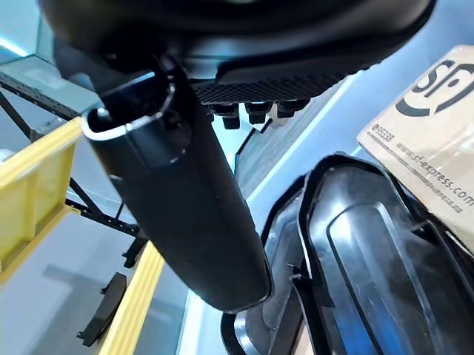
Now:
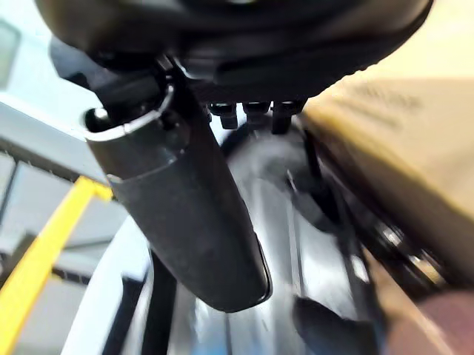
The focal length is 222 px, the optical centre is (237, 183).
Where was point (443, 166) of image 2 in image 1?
out of view
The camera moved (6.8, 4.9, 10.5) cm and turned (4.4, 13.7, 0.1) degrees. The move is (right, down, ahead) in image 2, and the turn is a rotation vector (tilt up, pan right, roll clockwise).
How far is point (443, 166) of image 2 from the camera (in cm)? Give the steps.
Match in image 1: out of view, so can't triangulate
Depth by eye: about 9.2 cm
